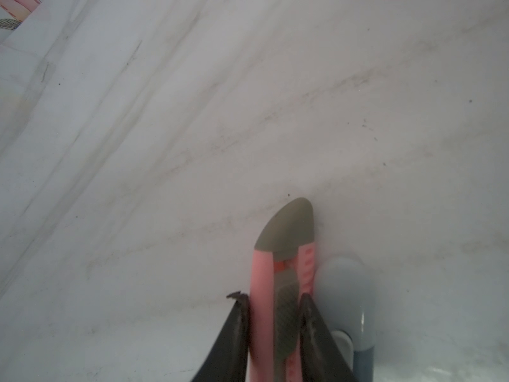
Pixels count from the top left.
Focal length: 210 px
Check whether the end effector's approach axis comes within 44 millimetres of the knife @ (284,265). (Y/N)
Y
